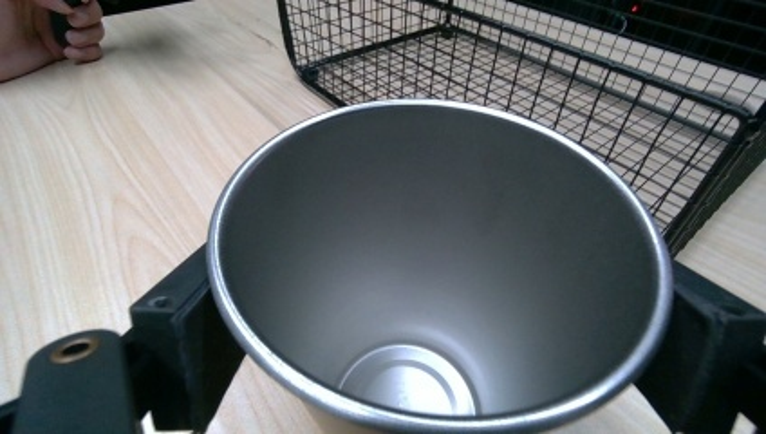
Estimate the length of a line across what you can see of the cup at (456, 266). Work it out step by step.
Actual size ≈ 7.7 cm
Edge pixels: (208, 266), (671, 266)
Size in the image = 671 − 208 = 463 px
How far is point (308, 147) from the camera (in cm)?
9.2
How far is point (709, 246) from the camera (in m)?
0.22
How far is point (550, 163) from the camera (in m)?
0.09
